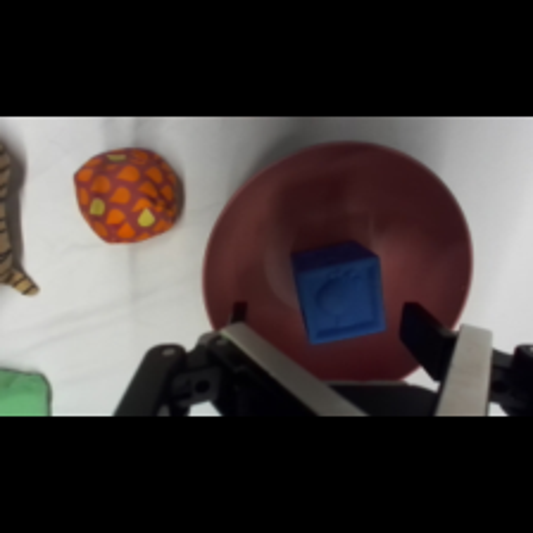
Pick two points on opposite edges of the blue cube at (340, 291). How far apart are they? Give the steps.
Real size ≈ 5.7 cm
Endpoints: (298, 300), (380, 283)
Size in pixels = sqrt((380 - 298)^2 + (300 - 283)^2) = 84 px
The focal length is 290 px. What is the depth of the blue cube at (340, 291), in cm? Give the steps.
Distance from the camera = focal length * real size / size in pixels = 290 * 5.7 / 84 = 19.7 cm
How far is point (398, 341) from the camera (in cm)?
22.9
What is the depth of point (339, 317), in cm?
20.5
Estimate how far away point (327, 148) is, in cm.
16.8
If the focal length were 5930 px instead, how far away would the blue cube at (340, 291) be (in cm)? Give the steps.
Distance from the camera = focal length * real size / size in pixels = 5930 * 5.7 / 84 = 402.4 cm
